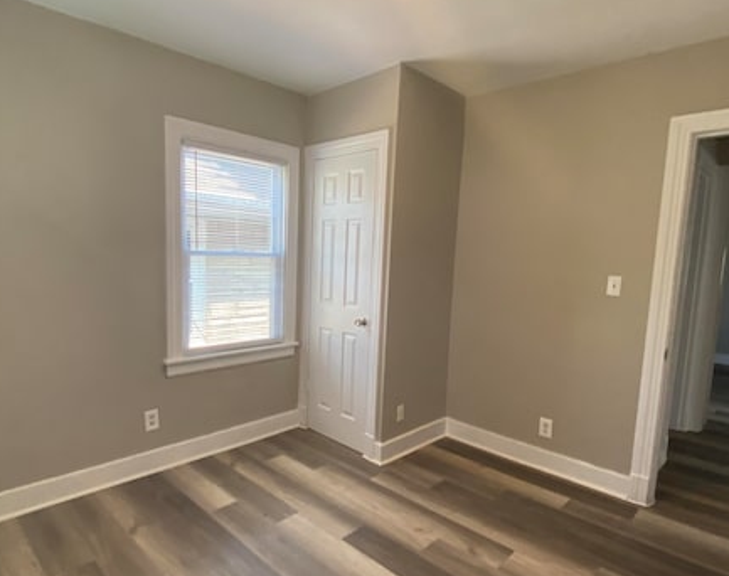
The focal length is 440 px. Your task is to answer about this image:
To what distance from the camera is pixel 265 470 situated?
277 centimetres

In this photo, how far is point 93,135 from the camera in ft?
7.51

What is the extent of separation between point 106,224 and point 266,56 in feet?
4.62

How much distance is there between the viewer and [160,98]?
2.55 metres

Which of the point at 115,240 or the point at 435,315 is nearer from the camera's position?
the point at 115,240

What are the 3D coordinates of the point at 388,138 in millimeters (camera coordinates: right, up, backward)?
(128, 956, -2927)

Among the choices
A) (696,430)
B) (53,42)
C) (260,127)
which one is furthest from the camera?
(696,430)

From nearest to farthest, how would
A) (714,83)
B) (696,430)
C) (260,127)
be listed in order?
(714,83) < (260,127) < (696,430)

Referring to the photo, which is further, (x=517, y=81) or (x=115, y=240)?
(x=517, y=81)

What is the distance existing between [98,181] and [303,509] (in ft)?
7.08

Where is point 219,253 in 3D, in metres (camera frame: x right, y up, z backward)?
(-1.00, 0.23, -2.92)

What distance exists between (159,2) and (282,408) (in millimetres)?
2719

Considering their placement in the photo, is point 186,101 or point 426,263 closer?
point 186,101

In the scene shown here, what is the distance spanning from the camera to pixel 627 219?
9.31 ft

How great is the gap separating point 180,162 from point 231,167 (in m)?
0.39

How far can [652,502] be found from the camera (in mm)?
2787

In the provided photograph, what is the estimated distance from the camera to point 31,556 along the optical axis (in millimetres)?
1793

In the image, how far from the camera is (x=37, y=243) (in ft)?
6.92

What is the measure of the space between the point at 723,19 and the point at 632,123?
0.56 m

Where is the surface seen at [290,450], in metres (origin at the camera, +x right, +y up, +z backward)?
(-0.55, -1.17, -3.09)

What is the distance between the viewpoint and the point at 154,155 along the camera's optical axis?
2.53m

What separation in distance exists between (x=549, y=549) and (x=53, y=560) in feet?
7.70

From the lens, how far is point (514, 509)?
259 cm
